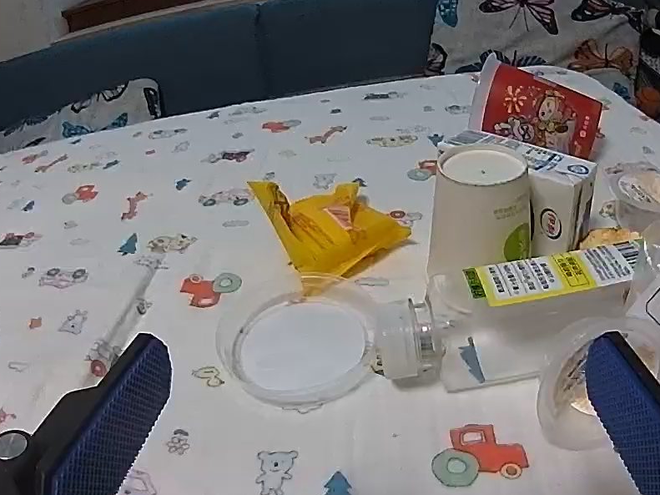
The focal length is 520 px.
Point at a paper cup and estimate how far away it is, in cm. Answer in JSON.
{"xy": [483, 195], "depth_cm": 27.1}
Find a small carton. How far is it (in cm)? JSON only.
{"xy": [562, 180], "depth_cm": 30.1}
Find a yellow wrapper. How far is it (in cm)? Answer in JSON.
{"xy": [330, 233], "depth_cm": 34.3}
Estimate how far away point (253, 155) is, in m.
0.528
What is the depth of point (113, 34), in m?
1.301
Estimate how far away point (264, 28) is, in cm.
132.8
